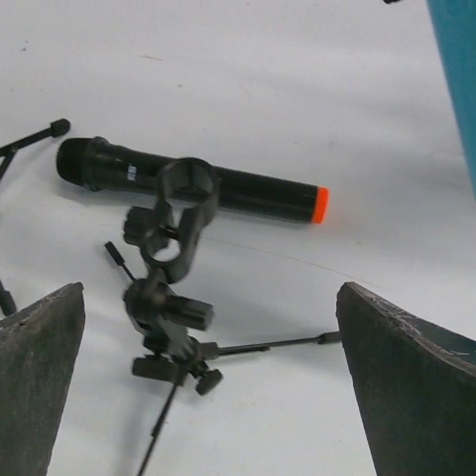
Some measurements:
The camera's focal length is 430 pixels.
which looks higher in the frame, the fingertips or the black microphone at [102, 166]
The black microphone at [102, 166]
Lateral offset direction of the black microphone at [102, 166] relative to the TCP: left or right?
Left
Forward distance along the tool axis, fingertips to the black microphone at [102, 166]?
~207 mm
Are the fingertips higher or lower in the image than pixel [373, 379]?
Higher
